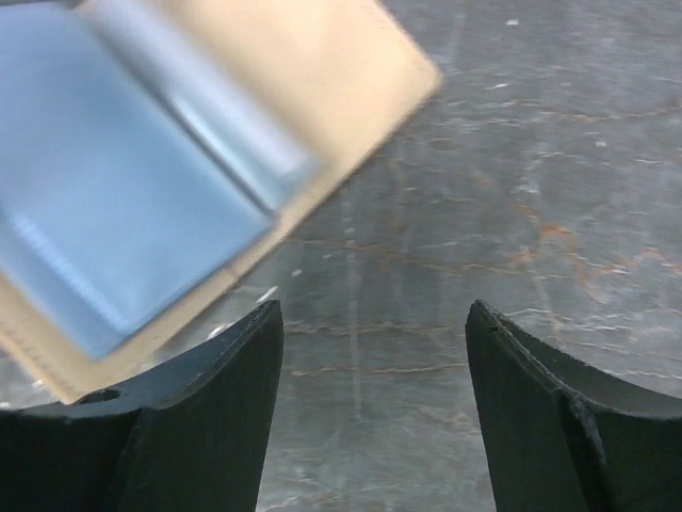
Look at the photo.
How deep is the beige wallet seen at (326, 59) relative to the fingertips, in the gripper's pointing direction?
85 millimetres.
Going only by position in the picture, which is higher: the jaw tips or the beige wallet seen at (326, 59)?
The beige wallet seen at (326, 59).
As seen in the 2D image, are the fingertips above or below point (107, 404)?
Above.
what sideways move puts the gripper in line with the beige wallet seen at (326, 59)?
Left by 18 millimetres.
